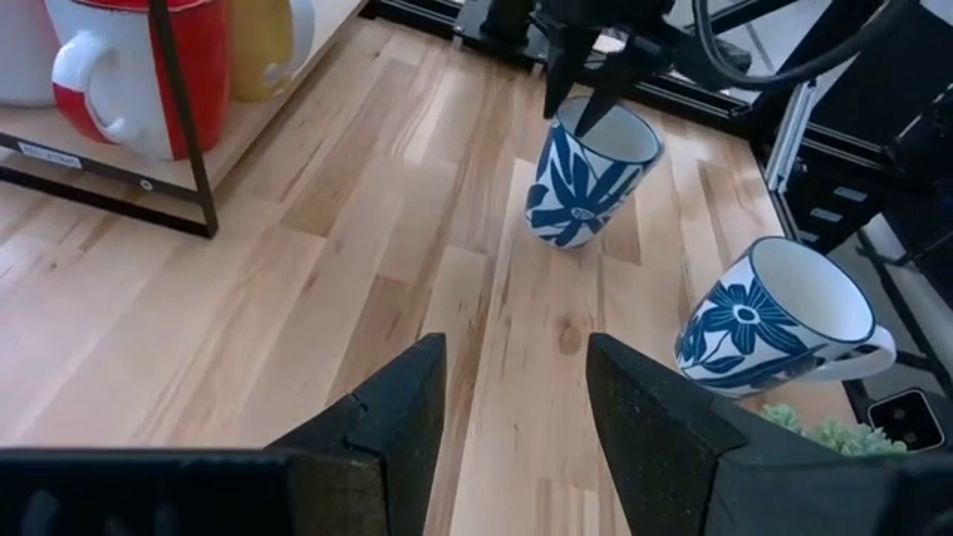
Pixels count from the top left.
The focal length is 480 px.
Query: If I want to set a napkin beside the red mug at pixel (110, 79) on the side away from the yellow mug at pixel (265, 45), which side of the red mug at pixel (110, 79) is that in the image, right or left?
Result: left
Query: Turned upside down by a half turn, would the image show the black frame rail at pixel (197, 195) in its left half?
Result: no
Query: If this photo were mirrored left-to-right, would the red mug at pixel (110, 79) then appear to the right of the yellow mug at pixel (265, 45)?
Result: yes
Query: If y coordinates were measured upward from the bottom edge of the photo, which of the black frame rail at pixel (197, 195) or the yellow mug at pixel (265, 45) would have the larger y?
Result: the yellow mug
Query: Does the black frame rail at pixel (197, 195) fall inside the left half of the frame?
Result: yes
